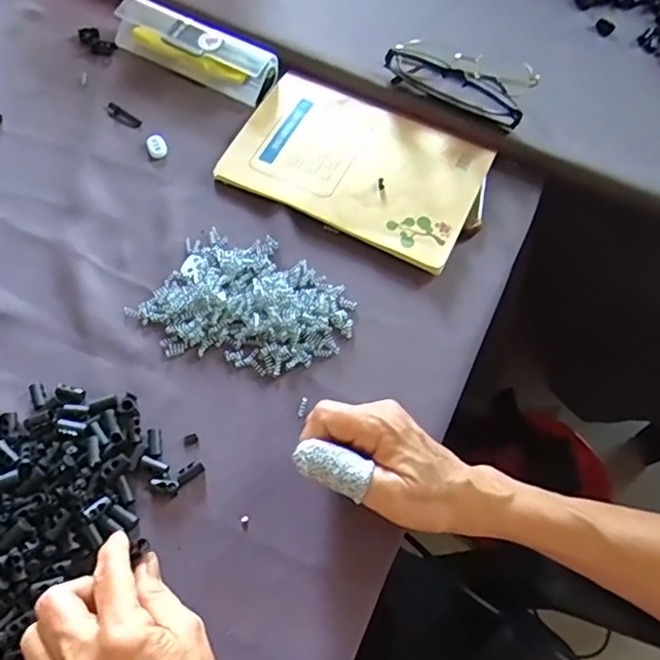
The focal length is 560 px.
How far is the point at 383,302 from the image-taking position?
443 mm

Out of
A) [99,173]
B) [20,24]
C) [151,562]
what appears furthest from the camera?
[20,24]

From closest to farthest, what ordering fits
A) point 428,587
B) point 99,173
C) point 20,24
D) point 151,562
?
point 151,562
point 428,587
point 99,173
point 20,24

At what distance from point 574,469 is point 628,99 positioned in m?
0.573

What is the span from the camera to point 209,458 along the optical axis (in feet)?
1.248

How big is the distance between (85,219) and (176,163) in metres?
0.091

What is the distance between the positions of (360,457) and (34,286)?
28.2cm

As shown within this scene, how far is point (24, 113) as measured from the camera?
50.3 centimetres

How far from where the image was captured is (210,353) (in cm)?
41.1

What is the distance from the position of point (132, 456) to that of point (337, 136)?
1.022 ft

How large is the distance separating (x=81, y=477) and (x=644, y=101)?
60.1cm

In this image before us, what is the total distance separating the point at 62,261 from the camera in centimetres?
43.5

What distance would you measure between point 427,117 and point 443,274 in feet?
0.528

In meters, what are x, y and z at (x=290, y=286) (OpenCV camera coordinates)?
(-0.030, -0.033, 0.430)

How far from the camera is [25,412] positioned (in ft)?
1.246

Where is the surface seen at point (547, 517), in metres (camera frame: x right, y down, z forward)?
(0.127, 0.109, 0.329)

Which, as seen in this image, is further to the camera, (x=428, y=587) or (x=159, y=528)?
(x=428, y=587)

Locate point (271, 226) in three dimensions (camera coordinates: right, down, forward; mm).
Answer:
(-48, -85, 460)

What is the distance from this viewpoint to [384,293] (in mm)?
447

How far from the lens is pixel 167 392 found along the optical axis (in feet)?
1.298

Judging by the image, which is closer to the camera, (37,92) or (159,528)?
(159,528)

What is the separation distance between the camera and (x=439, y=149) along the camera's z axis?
495 mm

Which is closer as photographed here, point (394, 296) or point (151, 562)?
point (151, 562)
